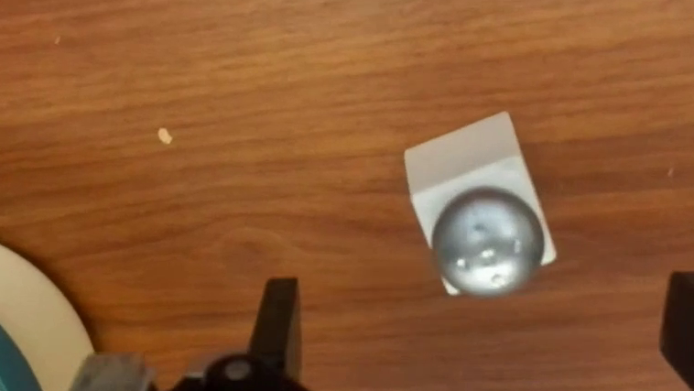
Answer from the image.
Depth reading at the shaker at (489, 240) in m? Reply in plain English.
The distance from the camera to the shaker at (489, 240) is 0.180 meters.

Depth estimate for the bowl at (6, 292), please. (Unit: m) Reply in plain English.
The z-distance from the camera to the bowl at (6, 292) is 0.233 meters.

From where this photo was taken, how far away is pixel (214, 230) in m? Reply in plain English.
The range from the camera to pixel (214, 230) is 0.258 meters.

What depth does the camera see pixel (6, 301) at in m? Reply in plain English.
The camera is separated from pixel (6, 301) by 0.229 meters.

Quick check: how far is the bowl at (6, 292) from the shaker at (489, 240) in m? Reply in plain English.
In the real scene, the bowl at (6, 292) and the shaker at (489, 240) are separated by 0.165 meters, point to point.

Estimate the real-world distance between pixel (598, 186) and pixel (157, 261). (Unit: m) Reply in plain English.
Measured in 3D, the distance from pixel (598, 186) to pixel (157, 261) is 0.167 meters.

